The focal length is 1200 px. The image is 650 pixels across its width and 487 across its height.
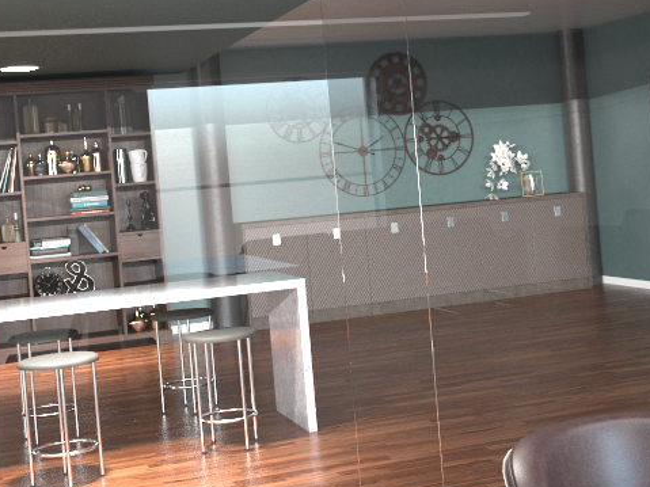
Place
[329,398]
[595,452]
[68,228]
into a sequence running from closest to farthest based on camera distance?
1. [595,452]
2. [68,228]
3. [329,398]

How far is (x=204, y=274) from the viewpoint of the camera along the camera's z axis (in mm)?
3669

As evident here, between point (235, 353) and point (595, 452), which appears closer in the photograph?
point (595, 452)

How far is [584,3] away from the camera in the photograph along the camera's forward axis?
4.00 metres

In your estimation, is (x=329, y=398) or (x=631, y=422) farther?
(x=329, y=398)

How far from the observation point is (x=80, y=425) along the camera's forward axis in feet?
11.8

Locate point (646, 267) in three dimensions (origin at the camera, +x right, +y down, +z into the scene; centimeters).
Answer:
(111, 8, 410)

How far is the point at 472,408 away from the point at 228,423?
805 millimetres

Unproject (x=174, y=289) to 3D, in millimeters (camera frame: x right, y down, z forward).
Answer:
(-448, 136, 3644)

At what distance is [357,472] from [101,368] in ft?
2.85

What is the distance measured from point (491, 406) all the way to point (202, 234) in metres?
1.11

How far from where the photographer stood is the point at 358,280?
3808 mm

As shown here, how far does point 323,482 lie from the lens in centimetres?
380

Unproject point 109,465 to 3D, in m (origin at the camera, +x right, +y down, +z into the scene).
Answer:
(-0.63, 0.65, 3.61)

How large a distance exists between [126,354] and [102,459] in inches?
12.2

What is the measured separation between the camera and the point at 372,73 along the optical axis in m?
3.80

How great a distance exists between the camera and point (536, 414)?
4.00m

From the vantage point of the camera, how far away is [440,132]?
12.7ft

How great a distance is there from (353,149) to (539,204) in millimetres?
673

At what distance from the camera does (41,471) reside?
3.56 metres

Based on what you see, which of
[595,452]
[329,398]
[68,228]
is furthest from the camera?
[329,398]

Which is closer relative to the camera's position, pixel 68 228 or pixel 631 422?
pixel 631 422

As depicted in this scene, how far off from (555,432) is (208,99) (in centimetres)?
207
